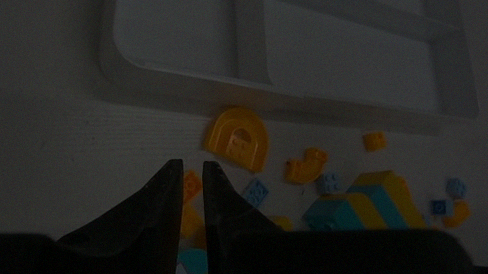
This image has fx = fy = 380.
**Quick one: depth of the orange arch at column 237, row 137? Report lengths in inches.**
approx. 10.8 inches

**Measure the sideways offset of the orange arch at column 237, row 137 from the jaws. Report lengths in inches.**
right: 0.9 inches

